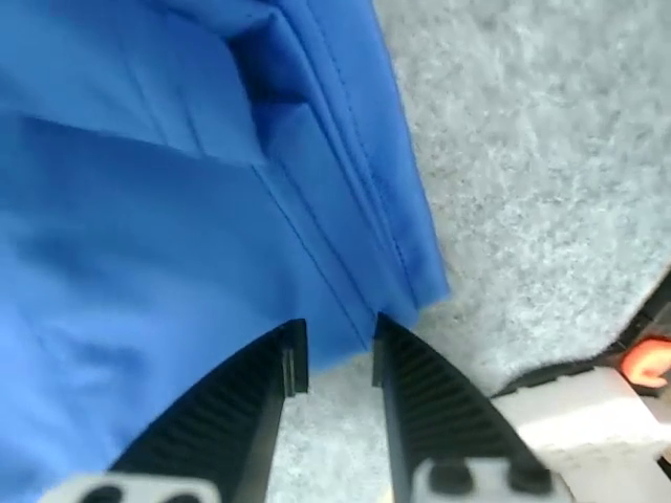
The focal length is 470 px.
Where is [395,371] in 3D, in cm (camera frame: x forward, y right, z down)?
(11.0, 1.5, 2.8)

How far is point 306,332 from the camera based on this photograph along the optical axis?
0.132 m

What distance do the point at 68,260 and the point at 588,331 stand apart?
0.524 ft

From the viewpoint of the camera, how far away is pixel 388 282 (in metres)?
0.134

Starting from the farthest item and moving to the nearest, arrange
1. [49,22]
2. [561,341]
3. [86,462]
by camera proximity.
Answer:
1. [561,341]
2. [86,462]
3. [49,22]

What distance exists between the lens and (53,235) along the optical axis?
0.360 feet

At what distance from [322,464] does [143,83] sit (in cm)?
15.0

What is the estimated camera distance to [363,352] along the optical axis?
149mm

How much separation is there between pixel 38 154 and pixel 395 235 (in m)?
0.085

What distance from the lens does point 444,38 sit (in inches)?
3.99

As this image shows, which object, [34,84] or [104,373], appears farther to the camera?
[104,373]

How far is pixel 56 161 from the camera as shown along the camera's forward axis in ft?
0.332

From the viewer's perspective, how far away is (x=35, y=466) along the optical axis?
13.5cm

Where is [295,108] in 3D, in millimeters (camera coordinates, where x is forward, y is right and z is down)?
(103, -8, -31)

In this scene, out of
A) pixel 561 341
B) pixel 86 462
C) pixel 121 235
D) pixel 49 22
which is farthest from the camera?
pixel 561 341

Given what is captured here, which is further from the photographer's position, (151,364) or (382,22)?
(151,364)

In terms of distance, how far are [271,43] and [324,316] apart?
0.246ft

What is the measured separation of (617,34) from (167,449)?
0.128m

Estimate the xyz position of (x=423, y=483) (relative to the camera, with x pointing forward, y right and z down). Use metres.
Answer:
(0.073, 0.014, 0.036)

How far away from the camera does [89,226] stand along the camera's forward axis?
0.365 ft

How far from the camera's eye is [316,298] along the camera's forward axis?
5.30 inches

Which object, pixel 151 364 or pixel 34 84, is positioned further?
pixel 151 364

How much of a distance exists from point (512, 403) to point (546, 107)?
0.106 meters
